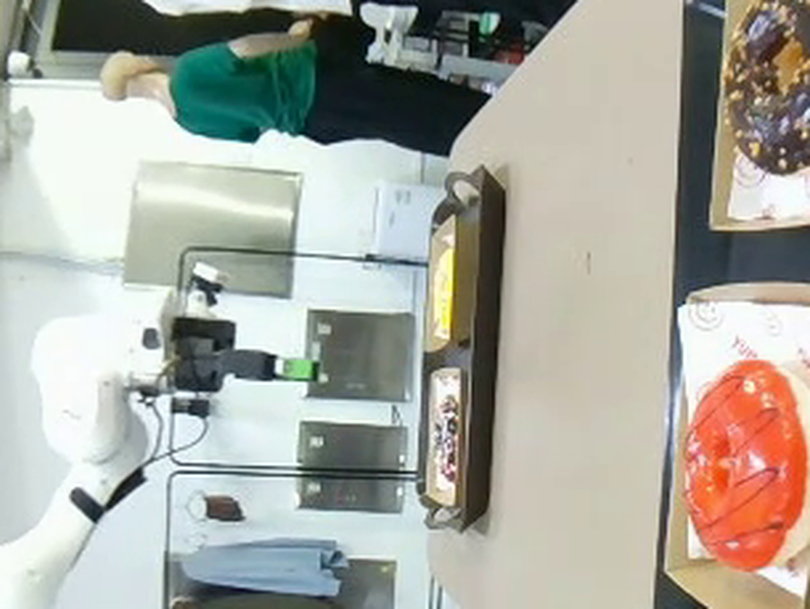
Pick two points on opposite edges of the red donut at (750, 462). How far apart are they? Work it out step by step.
Real span ~ 8.9 cm
Edge pixels: (746, 361), (746, 570)
Span in the image = 570 - 361 = 209 px
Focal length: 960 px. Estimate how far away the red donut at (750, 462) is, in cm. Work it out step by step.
Distance from the camera = focal length * real span / span in the image = 960 * 8.9 / 209 = 40.9 cm
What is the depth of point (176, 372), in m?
1.07
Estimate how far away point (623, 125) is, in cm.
65.7
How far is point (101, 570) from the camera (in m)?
4.25
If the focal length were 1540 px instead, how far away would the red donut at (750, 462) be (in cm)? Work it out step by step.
Distance from the camera = focal length * real span / span in the image = 1540 * 8.9 / 209 = 65.6 cm
